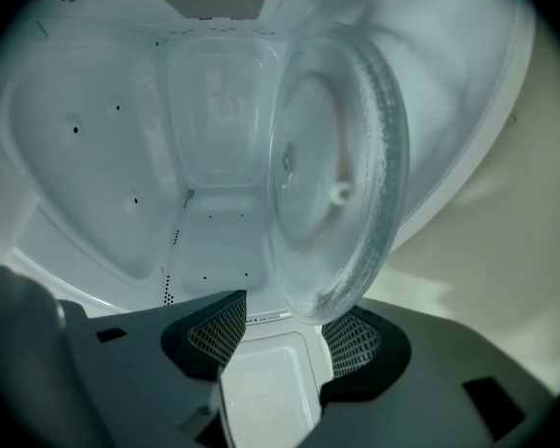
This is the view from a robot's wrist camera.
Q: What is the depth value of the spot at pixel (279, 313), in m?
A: Approx. 0.183 m.
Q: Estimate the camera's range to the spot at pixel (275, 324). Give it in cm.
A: Approx. 17.7 cm.
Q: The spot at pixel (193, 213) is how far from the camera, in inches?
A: Approx. 11.0 in.
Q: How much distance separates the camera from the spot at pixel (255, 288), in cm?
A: Approx. 20.3 cm.
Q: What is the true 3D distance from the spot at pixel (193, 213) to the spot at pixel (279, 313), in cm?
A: Approx. 24.6 cm.
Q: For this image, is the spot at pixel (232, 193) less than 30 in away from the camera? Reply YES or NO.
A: YES.
